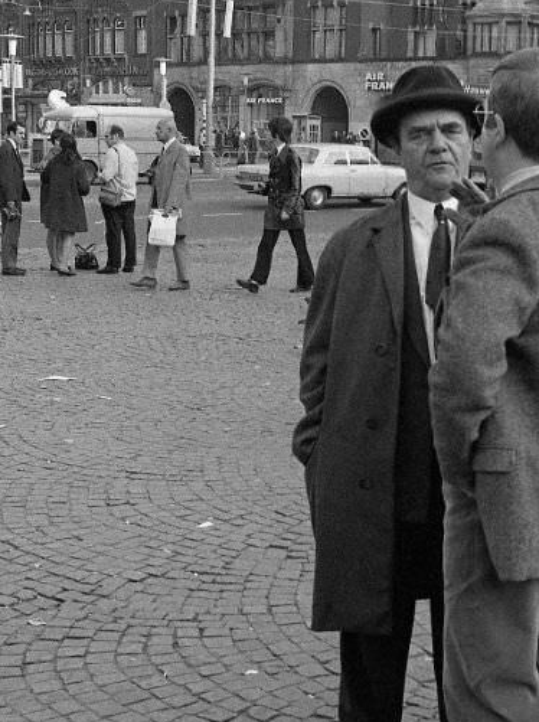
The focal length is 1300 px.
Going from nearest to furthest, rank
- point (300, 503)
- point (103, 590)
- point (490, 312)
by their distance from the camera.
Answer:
point (490, 312), point (103, 590), point (300, 503)

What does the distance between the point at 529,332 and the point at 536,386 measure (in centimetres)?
12

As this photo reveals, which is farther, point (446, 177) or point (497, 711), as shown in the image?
point (446, 177)

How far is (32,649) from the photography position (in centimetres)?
445

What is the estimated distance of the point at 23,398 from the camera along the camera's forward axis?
8506 millimetres

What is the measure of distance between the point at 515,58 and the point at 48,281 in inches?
508

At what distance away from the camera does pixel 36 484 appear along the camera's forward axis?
647 cm

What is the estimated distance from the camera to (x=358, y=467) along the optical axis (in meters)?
3.27

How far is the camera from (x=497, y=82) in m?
2.72

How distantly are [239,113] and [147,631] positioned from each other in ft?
219

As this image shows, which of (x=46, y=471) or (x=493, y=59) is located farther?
(x=493, y=59)

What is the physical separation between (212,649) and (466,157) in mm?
1954

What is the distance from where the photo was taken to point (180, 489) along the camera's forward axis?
6.42 meters

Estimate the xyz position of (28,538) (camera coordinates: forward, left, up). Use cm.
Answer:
(566, 103, -76)

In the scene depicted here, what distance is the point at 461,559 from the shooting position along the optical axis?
9.14ft

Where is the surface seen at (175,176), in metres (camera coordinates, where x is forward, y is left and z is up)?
(13.89, 1.00, 1.97)

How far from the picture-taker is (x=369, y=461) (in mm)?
3258

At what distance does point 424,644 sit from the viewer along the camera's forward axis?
451 cm

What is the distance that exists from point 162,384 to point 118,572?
391 cm

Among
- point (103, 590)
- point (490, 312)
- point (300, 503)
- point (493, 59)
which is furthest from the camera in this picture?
point (493, 59)

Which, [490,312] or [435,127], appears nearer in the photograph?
[490,312]

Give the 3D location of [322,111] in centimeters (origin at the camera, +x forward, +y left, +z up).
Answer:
(6779, -275, 1306)

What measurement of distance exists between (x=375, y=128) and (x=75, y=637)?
7.03ft
